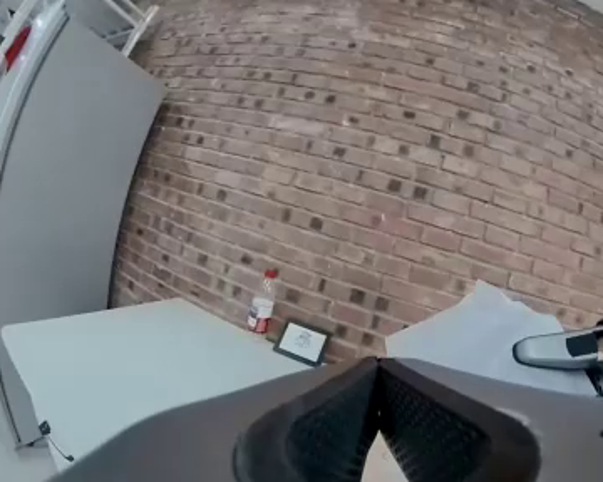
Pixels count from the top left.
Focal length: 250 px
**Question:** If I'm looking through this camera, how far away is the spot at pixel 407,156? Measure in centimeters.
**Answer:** ~69.2 centimeters

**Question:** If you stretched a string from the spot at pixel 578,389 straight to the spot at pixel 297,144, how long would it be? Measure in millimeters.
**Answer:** ~870 millimeters

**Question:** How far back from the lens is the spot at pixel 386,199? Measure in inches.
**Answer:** ~28.0 inches

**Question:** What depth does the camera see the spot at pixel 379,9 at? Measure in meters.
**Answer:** ~0.743 meters

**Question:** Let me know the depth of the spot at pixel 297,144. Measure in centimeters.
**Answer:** ~81.3 centimeters

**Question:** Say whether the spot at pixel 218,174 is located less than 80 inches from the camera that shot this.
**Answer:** yes

